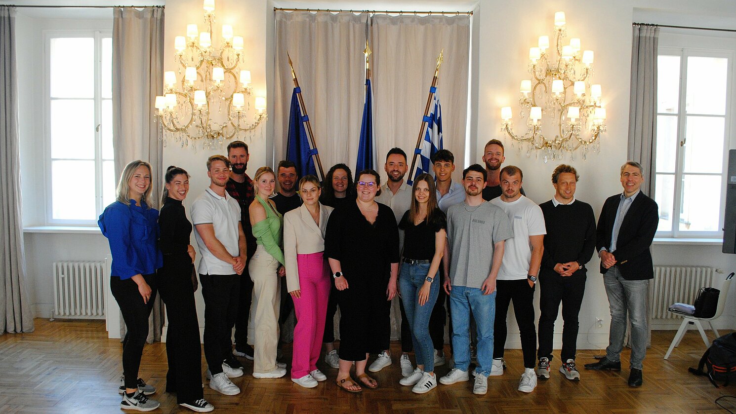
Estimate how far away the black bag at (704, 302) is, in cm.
385.4
